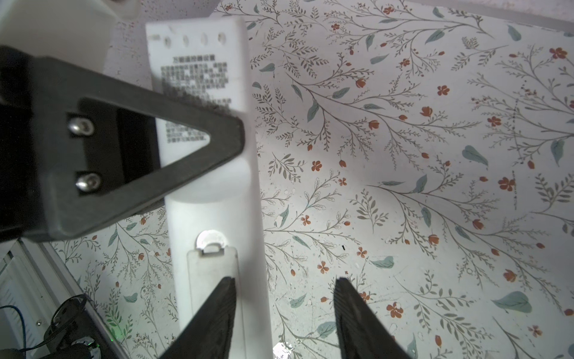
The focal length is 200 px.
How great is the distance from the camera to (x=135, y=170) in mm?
106

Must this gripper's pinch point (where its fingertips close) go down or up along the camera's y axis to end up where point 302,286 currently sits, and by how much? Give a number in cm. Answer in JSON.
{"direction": "down", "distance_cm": 9.2}

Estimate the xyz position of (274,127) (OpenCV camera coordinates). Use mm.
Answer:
(-18, -75, 348)

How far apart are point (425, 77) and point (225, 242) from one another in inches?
14.37

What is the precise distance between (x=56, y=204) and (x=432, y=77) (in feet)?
1.365

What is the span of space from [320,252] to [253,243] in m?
0.198

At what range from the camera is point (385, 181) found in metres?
0.282

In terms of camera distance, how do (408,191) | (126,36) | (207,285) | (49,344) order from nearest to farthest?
(207,285) < (408,191) < (49,344) < (126,36)

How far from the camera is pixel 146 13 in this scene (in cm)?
44.0

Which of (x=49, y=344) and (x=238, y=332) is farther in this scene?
(x=49, y=344)

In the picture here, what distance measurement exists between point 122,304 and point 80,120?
0.379 meters

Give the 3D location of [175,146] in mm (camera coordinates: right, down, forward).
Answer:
(-53, -12, 97)

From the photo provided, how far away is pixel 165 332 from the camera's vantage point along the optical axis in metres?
0.297

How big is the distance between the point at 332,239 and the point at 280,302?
0.107 metres

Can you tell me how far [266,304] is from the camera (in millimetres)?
109

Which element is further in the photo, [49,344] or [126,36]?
[126,36]

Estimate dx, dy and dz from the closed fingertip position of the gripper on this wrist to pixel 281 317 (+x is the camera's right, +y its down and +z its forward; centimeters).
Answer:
(-0.4, 12.9, 17.3)

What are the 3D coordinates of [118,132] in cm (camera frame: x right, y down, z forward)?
(-8.0, -1.9, 9.5)

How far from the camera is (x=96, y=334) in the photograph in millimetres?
316

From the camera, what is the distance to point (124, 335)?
0.311 metres

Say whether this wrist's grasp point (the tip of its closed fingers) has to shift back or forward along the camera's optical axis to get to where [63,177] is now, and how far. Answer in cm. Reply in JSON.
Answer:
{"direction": "back", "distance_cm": 1.8}

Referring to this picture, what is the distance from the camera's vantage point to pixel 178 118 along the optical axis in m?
0.089

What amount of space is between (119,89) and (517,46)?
0.476m

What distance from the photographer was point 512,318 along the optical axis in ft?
0.706

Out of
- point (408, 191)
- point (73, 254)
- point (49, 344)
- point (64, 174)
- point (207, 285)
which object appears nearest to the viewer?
point (64, 174)

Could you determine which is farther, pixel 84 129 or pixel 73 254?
pixel 73 254

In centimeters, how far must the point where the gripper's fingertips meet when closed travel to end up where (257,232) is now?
2.8
